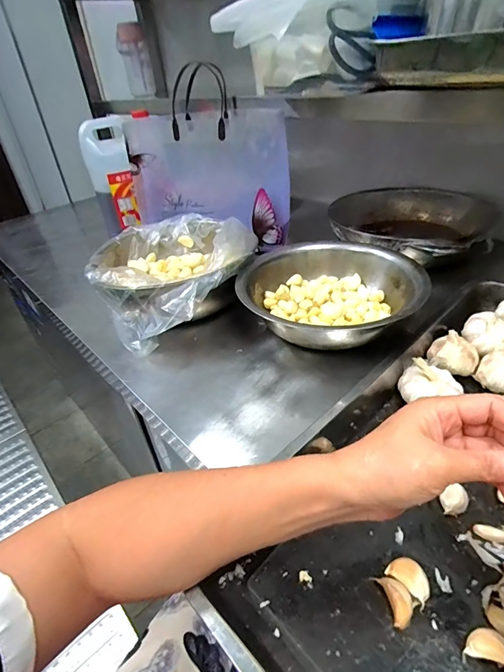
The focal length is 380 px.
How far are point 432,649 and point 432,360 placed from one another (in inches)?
11.96

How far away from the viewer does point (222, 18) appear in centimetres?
61.6

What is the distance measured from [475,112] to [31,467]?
204.2 cm

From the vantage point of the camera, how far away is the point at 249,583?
12.67 inches

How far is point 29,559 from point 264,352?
39.7cm

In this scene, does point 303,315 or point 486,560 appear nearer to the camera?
point 486,560

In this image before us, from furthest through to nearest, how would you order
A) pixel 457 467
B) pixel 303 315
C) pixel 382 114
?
pixel 382 114 → pixel 303 315 → pixel 457 467

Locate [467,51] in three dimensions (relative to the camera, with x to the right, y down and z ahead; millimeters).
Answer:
(240, -317, 425)

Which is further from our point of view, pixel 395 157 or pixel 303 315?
pixel 395 157

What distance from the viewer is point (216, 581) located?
1.056 ft

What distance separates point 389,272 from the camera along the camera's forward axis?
611 millimetres

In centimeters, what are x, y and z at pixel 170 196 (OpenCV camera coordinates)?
(-18.0, -30.7, 83.5)

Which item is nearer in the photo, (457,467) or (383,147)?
(457,467)

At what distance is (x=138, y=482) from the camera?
29.6cm

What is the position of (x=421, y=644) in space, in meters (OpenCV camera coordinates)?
(0.126, 0.230, 0.281)

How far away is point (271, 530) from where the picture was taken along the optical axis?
267 millimetres

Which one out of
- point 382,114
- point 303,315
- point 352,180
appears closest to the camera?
point 303,315

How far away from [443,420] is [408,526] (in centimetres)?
14.7

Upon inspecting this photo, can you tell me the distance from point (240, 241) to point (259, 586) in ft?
1.72

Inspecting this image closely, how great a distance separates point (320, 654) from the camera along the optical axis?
28.1 cm

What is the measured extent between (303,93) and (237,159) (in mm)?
235

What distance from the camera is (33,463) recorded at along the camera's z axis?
1.62 metres

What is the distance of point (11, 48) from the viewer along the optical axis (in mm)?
1631
